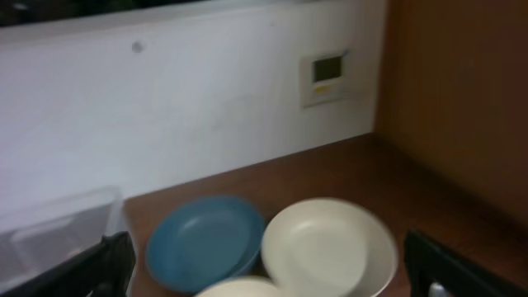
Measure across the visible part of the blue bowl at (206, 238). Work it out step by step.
Physical size ≈ 20.0 cm
Opposite edges: (146, 264), (263, 221)
Size in the image = √((263 - 146)² + (264 - 221)²) = 125 px
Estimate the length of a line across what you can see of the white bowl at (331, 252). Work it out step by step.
Physical size ≈ 20.2 cm
Opposite edges: (261, 247), (395, 247)
Size in the image = 395 - 261 = 134 px
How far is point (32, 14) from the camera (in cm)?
41.9
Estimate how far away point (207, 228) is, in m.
0.524
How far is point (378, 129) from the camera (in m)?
0.740
